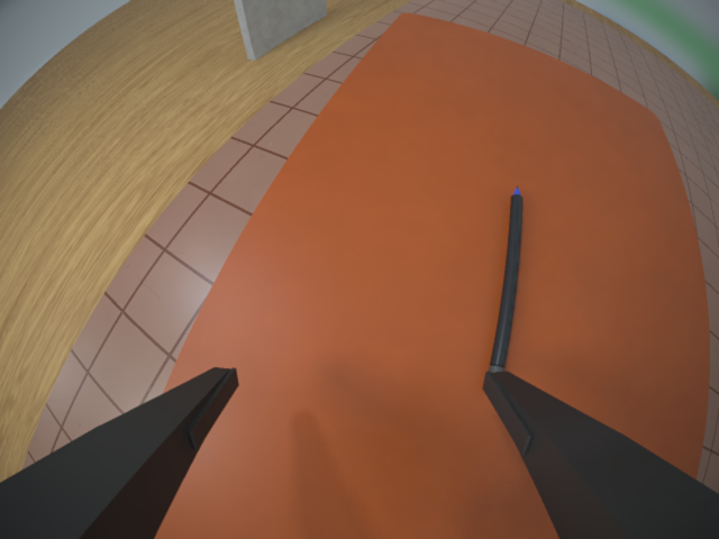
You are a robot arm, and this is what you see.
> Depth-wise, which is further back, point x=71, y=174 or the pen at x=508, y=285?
point x=71, y=174
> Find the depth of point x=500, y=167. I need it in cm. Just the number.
19
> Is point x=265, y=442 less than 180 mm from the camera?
yes
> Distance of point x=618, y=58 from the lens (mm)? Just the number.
313
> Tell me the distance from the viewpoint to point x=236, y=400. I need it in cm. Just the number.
14
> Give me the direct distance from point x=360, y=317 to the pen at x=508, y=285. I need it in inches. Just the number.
3
